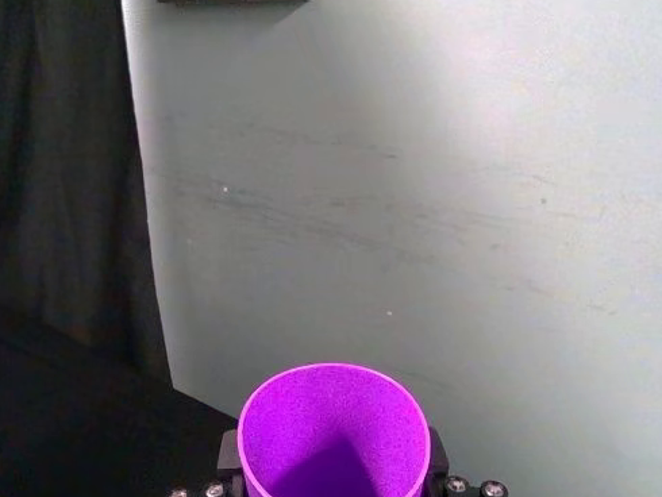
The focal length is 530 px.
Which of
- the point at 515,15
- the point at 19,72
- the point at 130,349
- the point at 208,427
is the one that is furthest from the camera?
the point at 130,349

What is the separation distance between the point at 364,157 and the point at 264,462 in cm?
64.3

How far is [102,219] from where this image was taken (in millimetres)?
906

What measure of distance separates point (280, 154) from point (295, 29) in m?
0.18

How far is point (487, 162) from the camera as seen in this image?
0.69 metres

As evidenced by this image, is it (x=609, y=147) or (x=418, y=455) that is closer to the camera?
(x=418, y=455)

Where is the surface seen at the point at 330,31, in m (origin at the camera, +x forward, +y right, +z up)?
(0.741, -0.002, 0.301)

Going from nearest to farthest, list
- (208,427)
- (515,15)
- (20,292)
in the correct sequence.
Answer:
(208,427) → (515,15) → (20,292)

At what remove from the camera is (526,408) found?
0.75 m

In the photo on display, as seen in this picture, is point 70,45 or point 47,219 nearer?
point 70,45

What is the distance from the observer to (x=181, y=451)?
0.55 metres

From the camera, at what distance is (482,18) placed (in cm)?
64.4

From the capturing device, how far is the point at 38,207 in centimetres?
86.5

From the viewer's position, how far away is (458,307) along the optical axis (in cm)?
75.5

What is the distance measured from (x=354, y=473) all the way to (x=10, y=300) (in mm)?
891

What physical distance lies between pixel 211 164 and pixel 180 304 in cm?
30.4

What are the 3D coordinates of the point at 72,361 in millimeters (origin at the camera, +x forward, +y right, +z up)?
(681, -344, -150)

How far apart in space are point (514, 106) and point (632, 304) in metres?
0.27

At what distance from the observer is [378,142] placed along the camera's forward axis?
74.8 cm

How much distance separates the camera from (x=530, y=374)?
0.73 m

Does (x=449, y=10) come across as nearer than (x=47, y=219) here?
Yes

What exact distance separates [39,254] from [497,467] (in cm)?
81.4

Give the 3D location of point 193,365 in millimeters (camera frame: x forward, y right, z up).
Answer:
(1069, -281, -239)
